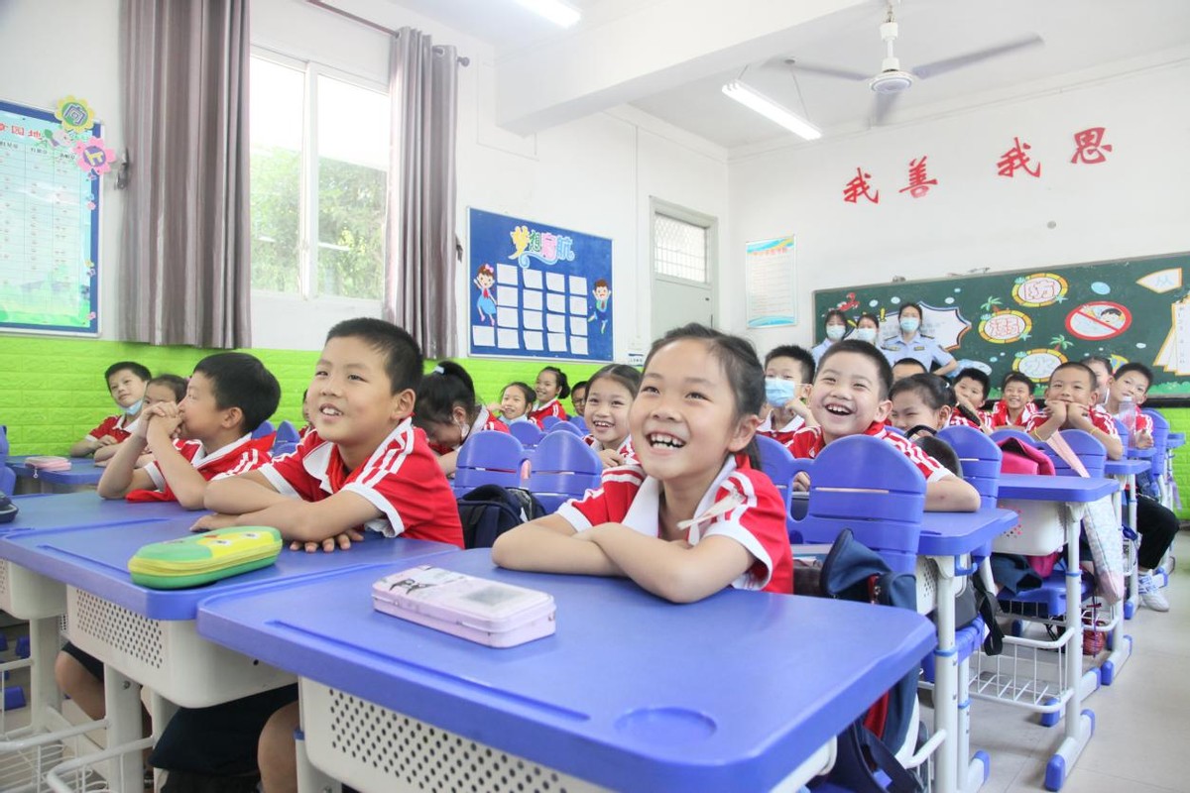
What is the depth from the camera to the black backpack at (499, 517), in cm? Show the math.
Edges: (458, 512), (545, 512)
Actual size parallel to the image plane: about 18.6 cm
Size in the image = 545 - 458 = 87 px
Focal length: about 790 px
Distance = focal length * actual size / size in the image = 790 * 18.6 / 87 = 168.9 cm
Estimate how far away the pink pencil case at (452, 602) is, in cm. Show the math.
Edges: (372, 585), (556, 628)
Actual size parallel to the image plane: about 18.5 cm
Size in the image = sqrt((556 - 372)^2 + (628 - 585)^2) = 189 px
Distance = focal length * actual size / size in the image = 790 * 18.5 / 189 = 77.3 cm
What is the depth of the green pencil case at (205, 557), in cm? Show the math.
Edges: (129, 575), (283, 541)
Actual size parallel to the image plane: about 20.1 cm
Size in the image = sqrt((283 - 129)^2 + (575 - 541)^2) = 158 px
Distance = focal length * actual size / size in the image = 790 * 20.1 / 158 = 100.5 cm
